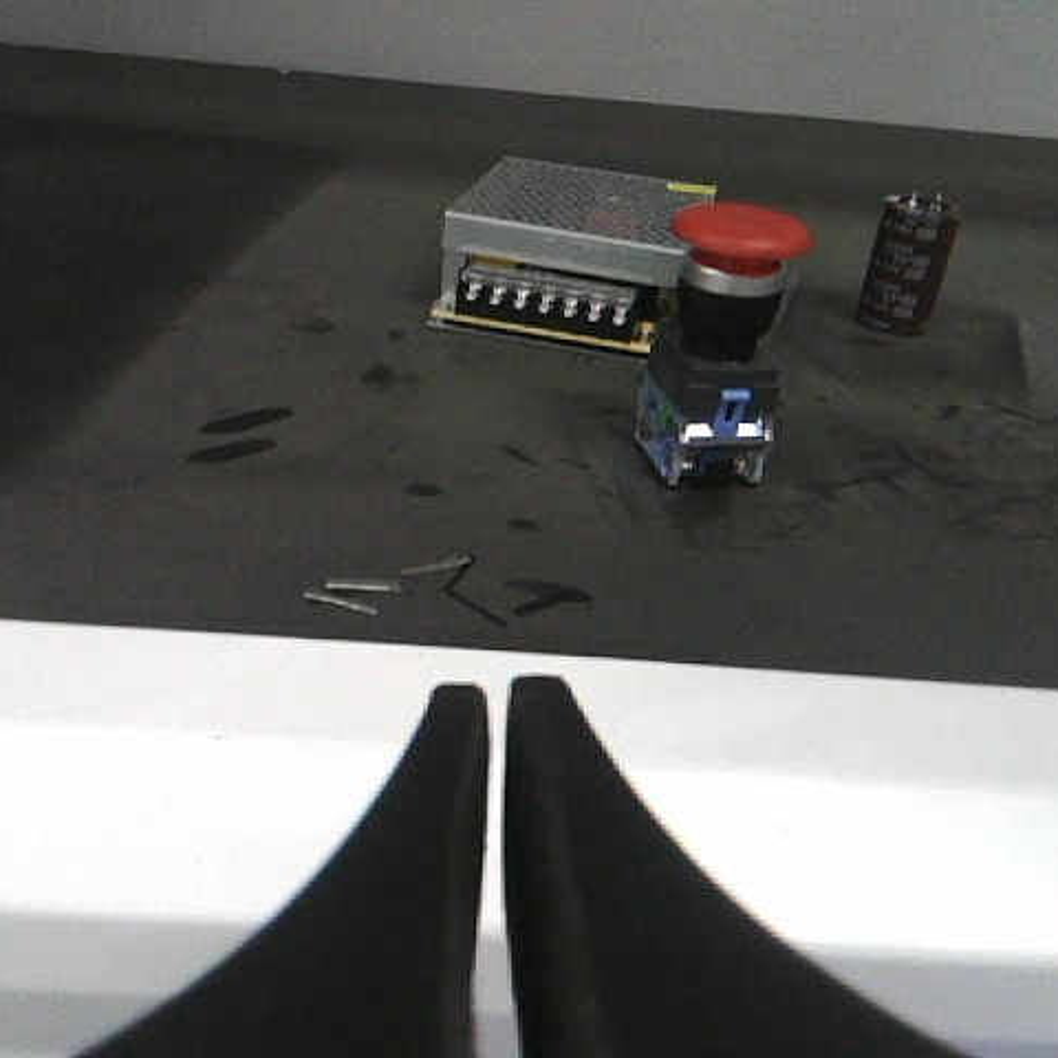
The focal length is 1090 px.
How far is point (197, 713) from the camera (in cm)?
19.9
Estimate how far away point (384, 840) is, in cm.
8.4
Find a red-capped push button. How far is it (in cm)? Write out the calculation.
Pixel: (737, 236)
Endpoints: (682, 240), (812, 240)
Apparent span = 812 - 682 = 130 px
Actual span ≈ 3.7 cm
Distance from the camera = focal length * actual span / apparent span = 1090 * 3.7 / 130 = 31.0 cm
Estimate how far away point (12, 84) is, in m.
0.737
